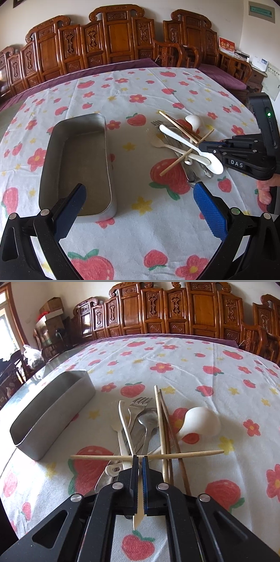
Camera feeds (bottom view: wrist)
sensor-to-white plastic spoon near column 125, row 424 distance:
17.7 centimeters
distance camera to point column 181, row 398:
22.2 centimeters
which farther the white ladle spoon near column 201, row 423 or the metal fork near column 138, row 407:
the metal fork
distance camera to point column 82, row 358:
52.2 centimeters
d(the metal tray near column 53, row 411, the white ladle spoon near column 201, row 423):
23.1 centimeters
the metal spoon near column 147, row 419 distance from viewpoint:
18.8 centimeters
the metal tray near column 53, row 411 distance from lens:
19.3 centimeters
